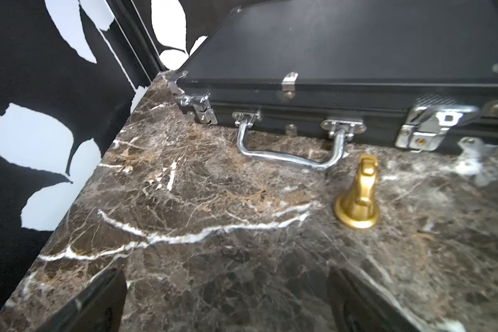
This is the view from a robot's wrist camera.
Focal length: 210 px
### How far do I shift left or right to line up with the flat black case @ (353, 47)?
4.6 inches right

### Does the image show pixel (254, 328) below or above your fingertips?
below

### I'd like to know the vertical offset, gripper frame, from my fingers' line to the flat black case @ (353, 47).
3.4 inches up

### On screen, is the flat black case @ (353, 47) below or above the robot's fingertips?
above

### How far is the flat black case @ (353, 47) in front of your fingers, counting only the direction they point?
5.9 inches

